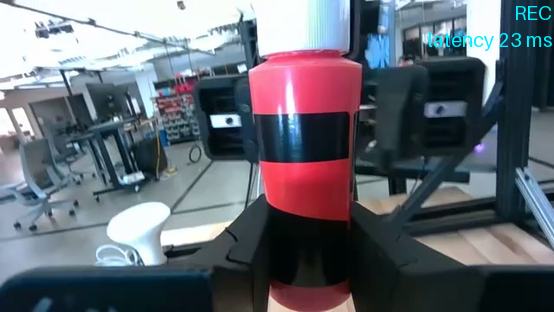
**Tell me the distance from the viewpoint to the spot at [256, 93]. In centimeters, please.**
About 8 cm.

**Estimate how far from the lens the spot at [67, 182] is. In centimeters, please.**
About 360 cm.

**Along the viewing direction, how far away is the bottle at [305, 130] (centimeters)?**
About 8 cm.

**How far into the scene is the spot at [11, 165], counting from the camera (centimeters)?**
About 381 cm.

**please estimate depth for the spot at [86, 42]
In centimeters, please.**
About 421 cm.

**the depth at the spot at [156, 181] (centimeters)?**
About 403 cm.

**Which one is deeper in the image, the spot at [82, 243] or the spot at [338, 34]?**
The spot at [82, 243].

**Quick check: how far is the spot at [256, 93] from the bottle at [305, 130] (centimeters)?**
About 2 cm.

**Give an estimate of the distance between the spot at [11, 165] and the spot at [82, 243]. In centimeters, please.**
About 227 cm.

